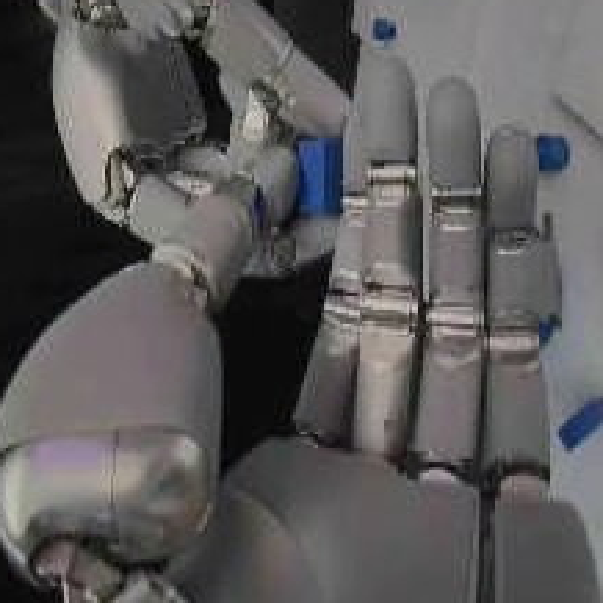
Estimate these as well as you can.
Q: For this image, determine the depth of the spot at (573, 34).
A: 0.118 meters
Q: From the camera, how far is the spot at (562, 203)?
A: 0.150 meters
Q: Need to know the nearer one: the spot at (557, 109) or the spot at (557, 358).
A: the spot at (557, 109)
Q: Not the pixel distance, the real one: how far is the spot at (573, 34) from the spot at (557, 109)?
A: 0.029 meters
Q: Find the depth of the spot at (585, 396).
A: 0.152 meters
Q: Give the 3D distance separating the spot at (573, 217) and the spot at (585, 396).
A: 0.069 meters
